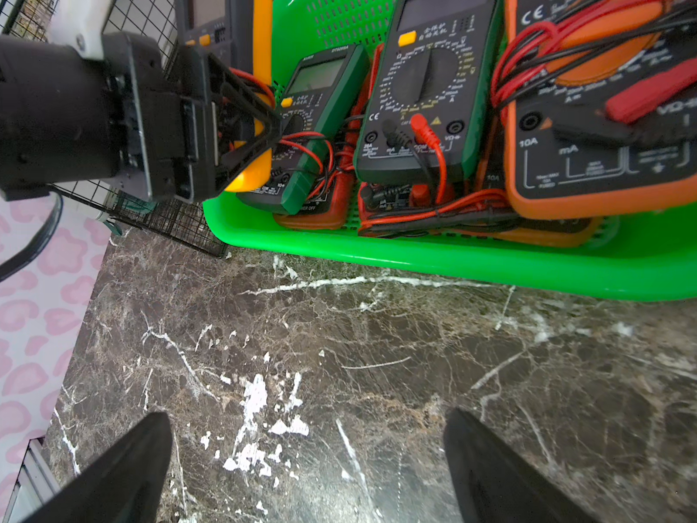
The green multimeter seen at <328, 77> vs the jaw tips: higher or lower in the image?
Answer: The green multimeter seen at <328, 77> is higher in the image.
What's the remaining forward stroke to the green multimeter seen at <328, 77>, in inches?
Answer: I'd say 10.5 inches.
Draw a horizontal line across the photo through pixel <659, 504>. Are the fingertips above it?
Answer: Yes.
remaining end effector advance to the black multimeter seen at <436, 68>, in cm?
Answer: 17.6 centimeters from the fingertips.
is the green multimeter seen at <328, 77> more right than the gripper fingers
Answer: yes
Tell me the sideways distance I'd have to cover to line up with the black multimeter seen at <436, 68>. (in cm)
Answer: Should be 8.8 centimeters to the right.
